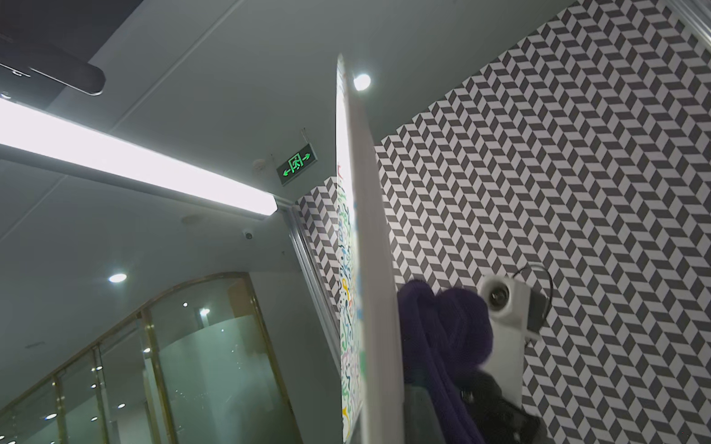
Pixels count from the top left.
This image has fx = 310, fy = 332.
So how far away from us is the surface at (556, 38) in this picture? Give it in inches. Around 25.8 inches.
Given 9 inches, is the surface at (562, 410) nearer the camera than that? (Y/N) N.
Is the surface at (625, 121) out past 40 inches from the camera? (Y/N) N.
